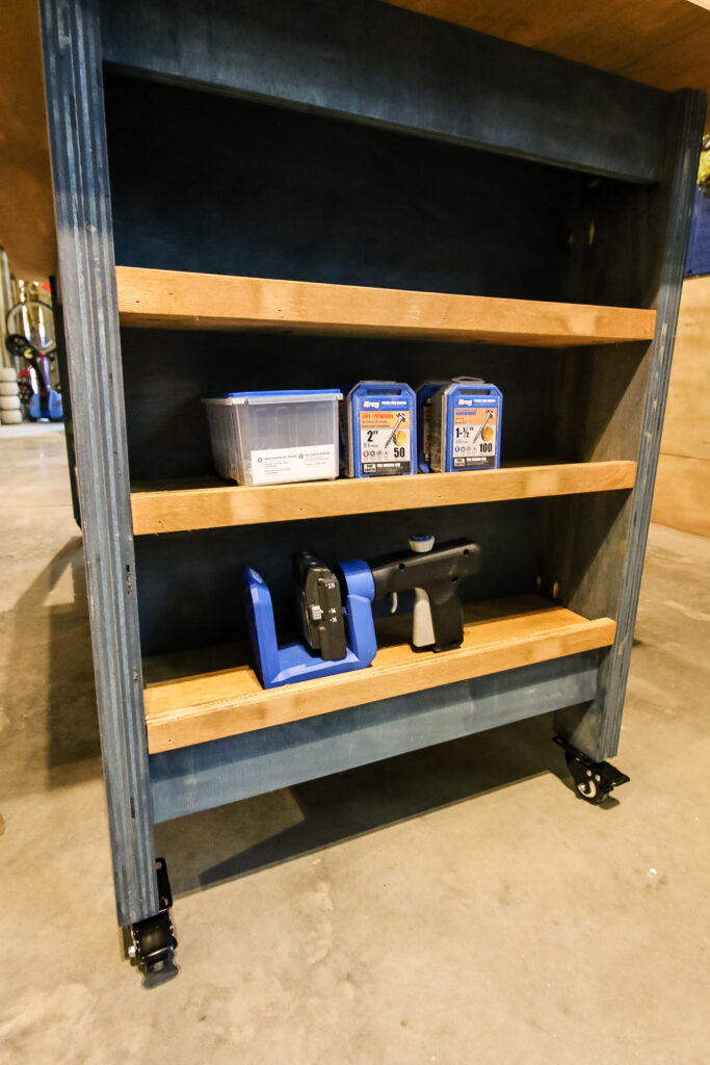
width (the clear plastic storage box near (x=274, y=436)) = 0.154 m.
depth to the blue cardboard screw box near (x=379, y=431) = 0.930 m.
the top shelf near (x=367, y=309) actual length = 0.618 m.
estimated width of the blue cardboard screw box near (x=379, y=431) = 0.096 m.
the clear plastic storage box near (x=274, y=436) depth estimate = 0.869 m.
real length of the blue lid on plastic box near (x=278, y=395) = 0.168 m.
